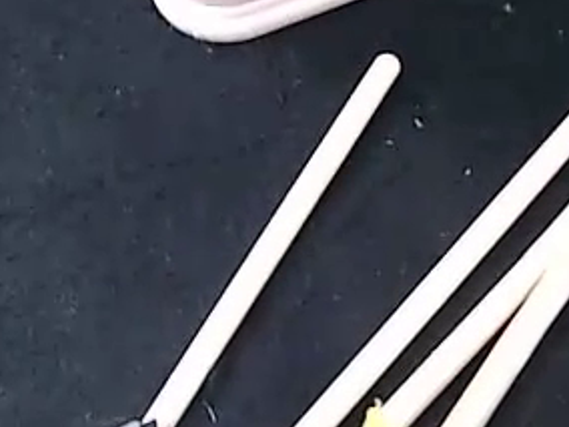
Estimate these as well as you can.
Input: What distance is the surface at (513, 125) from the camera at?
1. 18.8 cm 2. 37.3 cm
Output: 1
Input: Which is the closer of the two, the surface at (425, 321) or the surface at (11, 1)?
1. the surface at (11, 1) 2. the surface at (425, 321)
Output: 2
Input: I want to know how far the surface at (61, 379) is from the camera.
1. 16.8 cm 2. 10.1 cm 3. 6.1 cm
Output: 1
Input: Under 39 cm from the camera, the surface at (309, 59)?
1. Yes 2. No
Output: 1
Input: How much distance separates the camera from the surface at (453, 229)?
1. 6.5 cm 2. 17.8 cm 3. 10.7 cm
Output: 2
